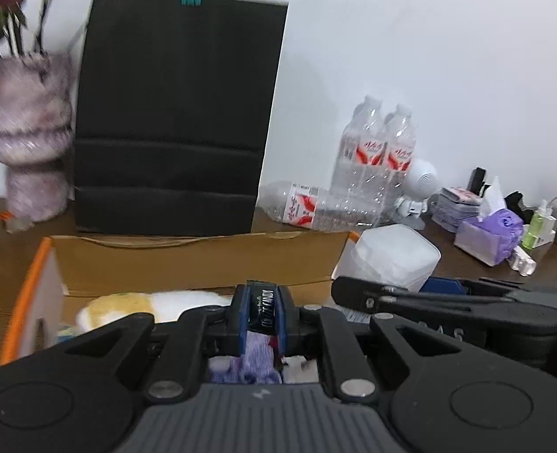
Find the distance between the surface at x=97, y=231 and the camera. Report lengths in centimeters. 40.0 cm
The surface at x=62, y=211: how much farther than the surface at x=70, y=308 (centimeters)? 15.1 cm
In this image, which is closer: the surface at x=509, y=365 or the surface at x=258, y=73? The surface at x=509, y=365
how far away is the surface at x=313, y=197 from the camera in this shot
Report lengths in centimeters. 50.8 cm
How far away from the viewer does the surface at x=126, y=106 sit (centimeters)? 35.5 cm
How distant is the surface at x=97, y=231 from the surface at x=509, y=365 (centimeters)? 45.5 cm
